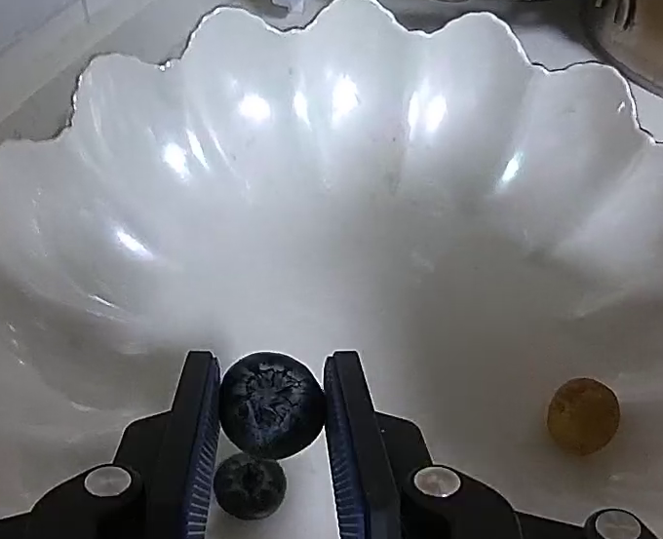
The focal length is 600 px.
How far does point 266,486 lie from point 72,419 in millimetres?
62

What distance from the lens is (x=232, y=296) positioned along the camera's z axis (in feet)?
0.746

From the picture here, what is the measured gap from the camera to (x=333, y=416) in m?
0.104

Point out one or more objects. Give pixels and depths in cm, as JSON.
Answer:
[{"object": "scalloped white bowl", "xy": [376, 176], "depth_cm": 26.8}, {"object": "small brownish-yellow fruit", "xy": [582, 415], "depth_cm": 18.4}, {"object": "blueberry", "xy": [270, 415], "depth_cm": 10.9}]

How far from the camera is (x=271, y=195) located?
25.4 centimetres

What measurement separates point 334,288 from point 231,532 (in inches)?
4.06

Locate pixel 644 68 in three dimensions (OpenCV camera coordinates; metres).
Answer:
(0.212, -0.127, 0.344)

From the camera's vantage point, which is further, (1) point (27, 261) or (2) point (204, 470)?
(1) point (27, 261)

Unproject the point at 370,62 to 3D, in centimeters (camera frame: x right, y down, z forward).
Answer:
(1.9, -9.4, 26.1)

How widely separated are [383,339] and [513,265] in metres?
0.068

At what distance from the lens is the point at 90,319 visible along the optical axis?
0.196m

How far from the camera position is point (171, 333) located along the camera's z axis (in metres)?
0.213

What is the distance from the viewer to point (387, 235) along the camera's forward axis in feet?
0.827

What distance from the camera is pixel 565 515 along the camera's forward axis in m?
0.177

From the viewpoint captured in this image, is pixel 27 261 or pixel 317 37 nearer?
pixel 27 261

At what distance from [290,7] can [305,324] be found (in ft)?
0.742

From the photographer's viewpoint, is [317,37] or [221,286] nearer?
[221,286]

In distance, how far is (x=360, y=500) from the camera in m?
0.080
